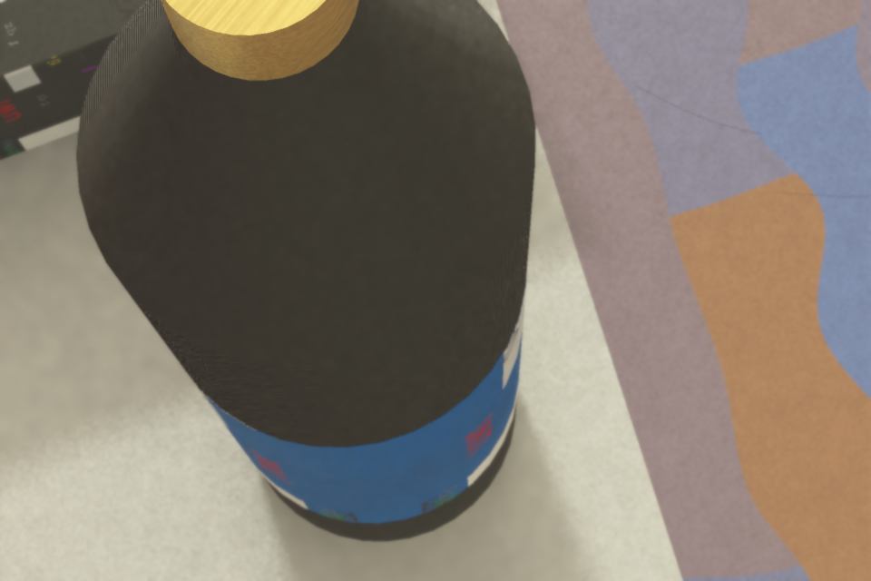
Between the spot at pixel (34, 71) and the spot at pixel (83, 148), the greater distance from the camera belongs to the spot at pixel (34, 71).
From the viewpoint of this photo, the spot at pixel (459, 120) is 288 mm away.
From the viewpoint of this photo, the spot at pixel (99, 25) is 519 mm away.
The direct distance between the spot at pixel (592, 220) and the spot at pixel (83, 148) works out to 270 mm.
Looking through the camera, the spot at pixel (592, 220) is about 554 mm away.
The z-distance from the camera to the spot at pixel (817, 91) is 565 mm.
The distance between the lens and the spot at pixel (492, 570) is 522 mm.
